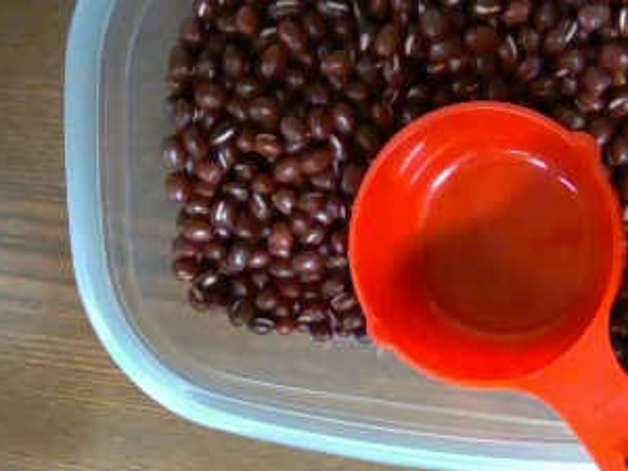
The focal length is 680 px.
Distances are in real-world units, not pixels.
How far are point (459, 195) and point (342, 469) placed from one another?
0.377ft

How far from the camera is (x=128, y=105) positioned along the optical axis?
159 mm

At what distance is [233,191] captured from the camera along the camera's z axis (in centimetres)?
17.1

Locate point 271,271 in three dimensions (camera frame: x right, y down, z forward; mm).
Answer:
(-11, 9, 178)

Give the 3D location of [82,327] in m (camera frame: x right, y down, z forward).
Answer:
(-0.081, 0.033, 0.246)

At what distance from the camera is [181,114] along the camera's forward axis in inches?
6.55

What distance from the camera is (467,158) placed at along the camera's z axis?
15.2 cm

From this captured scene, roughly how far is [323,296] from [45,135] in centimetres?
12.2

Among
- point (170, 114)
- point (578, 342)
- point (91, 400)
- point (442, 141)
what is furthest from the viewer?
point (91, 400)

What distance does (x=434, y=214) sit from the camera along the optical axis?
6.15 inches

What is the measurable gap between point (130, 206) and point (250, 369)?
5.2 centimetres

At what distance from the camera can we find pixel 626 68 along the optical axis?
0.479 feet

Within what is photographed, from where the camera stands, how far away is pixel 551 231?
14.8 centimetres

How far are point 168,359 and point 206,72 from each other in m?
0.067

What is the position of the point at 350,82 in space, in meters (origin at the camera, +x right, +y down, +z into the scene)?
(0.009, -0.035, 0.161)

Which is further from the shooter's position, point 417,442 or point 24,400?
point 24,400

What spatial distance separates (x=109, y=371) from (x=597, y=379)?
177 millimetres

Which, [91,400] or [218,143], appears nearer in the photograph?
[218,143]

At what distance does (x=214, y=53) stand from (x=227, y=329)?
0.071m

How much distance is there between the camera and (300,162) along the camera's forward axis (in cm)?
16.5

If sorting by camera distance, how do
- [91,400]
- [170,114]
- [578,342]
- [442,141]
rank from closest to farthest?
[578,342] < [442,141] < [170,114] < [91,400]

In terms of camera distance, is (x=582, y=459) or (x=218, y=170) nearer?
(x=582, y=459)

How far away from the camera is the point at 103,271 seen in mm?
156
